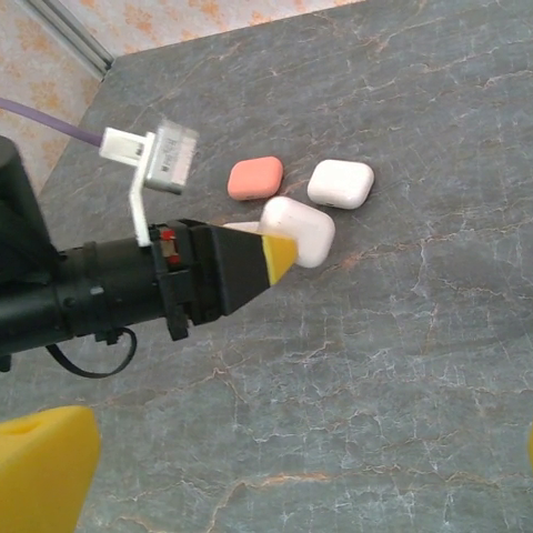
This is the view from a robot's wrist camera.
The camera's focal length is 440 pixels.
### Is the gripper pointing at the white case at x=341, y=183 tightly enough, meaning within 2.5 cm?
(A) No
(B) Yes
A

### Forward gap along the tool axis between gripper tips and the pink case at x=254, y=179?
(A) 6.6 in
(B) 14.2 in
B

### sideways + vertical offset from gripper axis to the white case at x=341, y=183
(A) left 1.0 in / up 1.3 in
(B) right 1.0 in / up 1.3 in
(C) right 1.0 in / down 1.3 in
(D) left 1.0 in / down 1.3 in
C

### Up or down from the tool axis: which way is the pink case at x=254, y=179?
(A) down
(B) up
A

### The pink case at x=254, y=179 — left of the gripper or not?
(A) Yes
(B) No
A

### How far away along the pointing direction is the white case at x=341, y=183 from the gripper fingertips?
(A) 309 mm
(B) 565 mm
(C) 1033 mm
A

